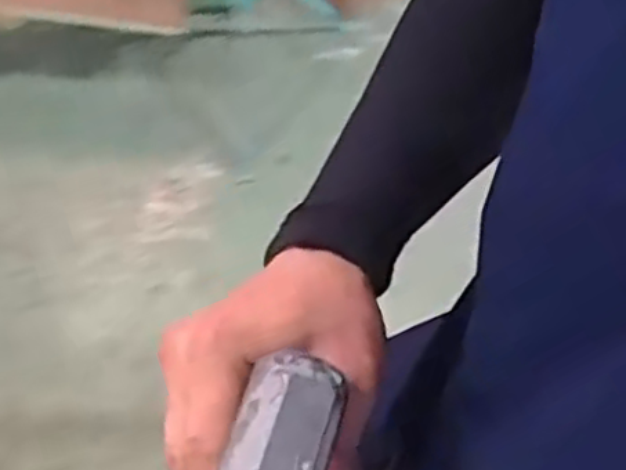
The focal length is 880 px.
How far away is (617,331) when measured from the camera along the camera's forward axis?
26.4 centimetres

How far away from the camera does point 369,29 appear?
8.413 ft

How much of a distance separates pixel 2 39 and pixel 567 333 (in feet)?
6.49

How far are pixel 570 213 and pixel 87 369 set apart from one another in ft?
4.74

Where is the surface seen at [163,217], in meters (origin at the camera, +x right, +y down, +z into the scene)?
(-0.323, -0.037, 1.886)

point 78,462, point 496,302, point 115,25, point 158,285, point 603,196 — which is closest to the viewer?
point 603,196

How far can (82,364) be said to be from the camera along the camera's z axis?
1617 mm

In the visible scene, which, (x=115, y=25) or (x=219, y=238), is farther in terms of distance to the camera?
(x=115, y=25)

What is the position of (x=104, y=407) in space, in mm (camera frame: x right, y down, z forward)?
(-371, 306, 1535)

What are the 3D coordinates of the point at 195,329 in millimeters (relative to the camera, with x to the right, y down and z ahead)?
(-47, 38, 351)

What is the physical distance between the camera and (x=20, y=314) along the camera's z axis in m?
1.69

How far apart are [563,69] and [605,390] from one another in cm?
10.1

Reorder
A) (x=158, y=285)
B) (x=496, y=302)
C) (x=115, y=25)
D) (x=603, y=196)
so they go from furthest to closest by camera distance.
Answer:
1. (x=115, y=25)
2. (x=158, y=285)
3. (x=496, y=302)
4. (x=603, y=196)

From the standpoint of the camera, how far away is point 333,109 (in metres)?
2.16

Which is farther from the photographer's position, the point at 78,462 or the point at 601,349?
the point at 78,462

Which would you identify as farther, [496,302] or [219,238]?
[219,238]

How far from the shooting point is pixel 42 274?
69.25 inches

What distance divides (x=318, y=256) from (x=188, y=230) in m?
1.46

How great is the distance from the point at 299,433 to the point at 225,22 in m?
2.06

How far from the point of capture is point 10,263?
1753mm

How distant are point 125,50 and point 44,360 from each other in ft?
2.86

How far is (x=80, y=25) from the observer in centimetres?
209.5

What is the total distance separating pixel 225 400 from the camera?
0.33 metres
